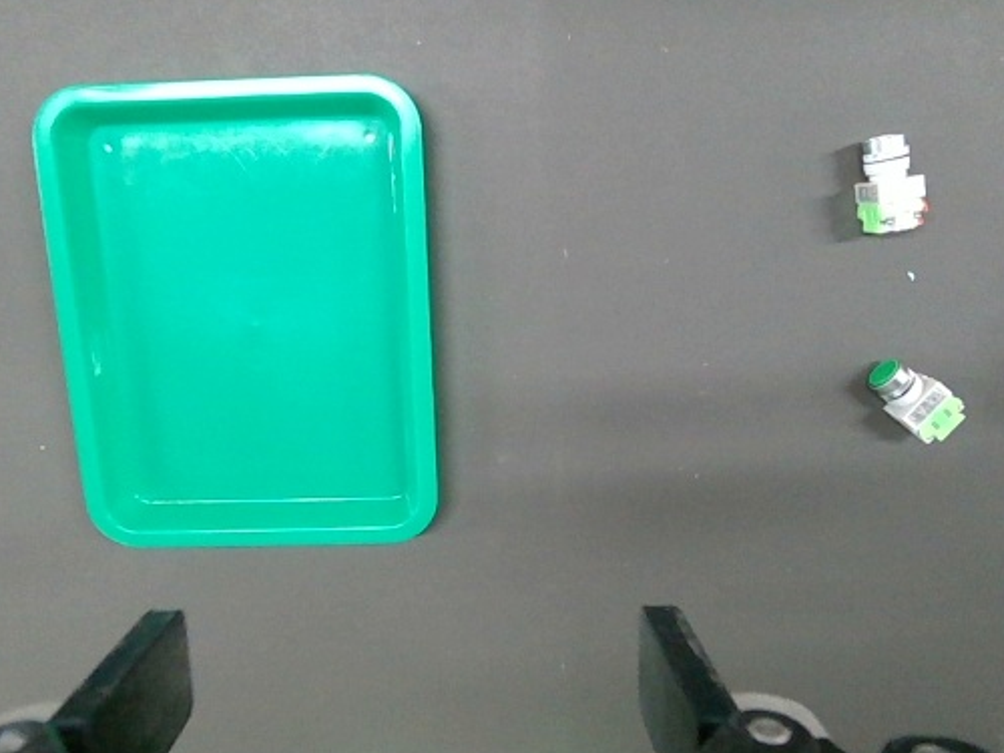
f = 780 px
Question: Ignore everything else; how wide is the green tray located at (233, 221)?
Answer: About 26.3 centimeters across.

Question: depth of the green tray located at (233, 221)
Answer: Close to 55.7 centimeters.

